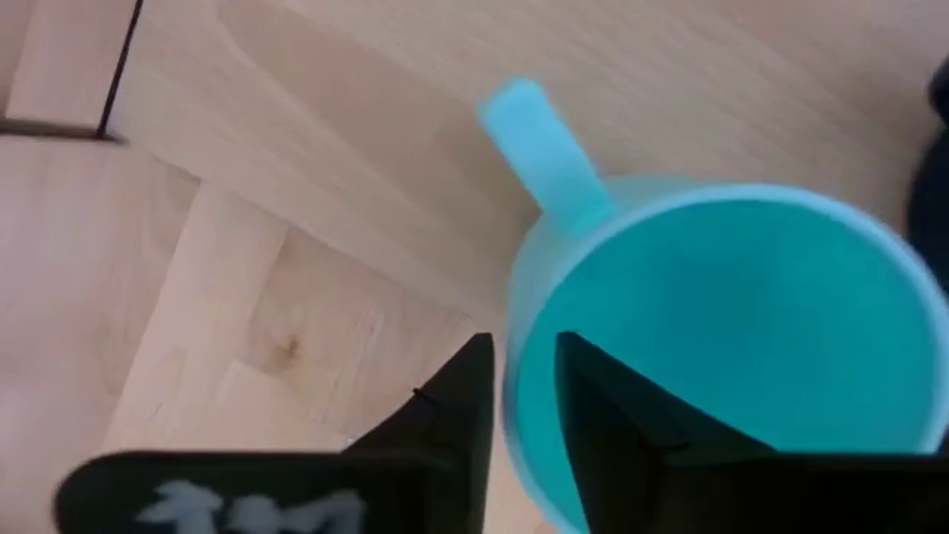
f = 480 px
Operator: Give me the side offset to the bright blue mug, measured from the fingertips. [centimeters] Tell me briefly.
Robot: Around 6.5cm right.
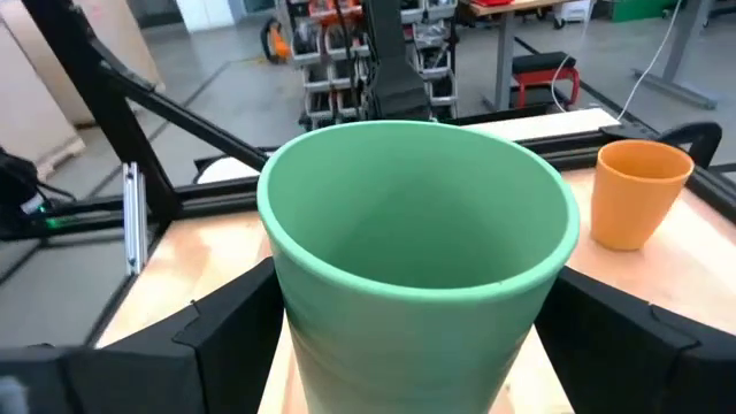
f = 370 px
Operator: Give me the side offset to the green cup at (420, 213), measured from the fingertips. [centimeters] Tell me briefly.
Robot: Around 0.8cm right.
